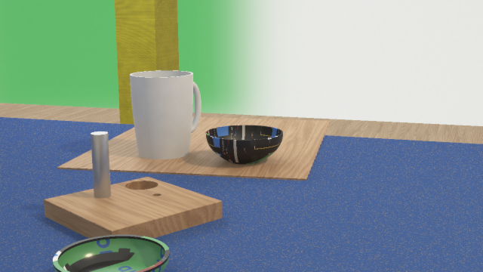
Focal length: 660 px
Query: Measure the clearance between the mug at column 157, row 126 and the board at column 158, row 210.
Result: about 151 millimetres
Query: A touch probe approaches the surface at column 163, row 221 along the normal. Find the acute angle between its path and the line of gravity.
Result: about 89°
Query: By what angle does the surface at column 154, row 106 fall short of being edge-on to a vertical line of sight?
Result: about 3°
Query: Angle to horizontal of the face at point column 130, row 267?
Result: about 0°
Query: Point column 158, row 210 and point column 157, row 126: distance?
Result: about 283 millimetres
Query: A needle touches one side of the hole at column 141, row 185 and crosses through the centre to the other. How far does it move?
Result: about 37 millimetres
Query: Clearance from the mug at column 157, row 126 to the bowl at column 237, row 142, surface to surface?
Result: about 32 millimetres
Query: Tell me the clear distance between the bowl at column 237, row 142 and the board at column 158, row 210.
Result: about 131 millimetres
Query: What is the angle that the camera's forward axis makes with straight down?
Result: about 78°
